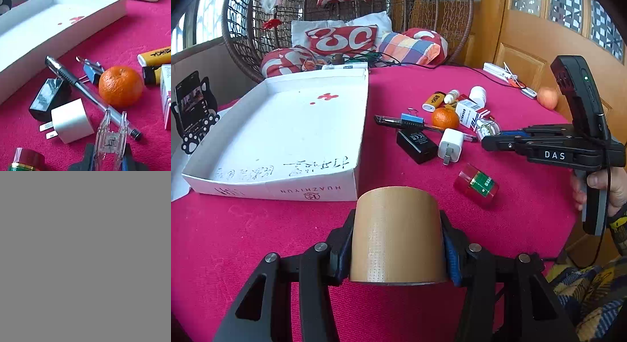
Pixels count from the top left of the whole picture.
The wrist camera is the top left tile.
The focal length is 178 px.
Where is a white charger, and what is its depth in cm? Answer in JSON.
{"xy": [72, 125], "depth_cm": 13.9}
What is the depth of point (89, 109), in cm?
17.6
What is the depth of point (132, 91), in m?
0.15
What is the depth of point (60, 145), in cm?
15.3
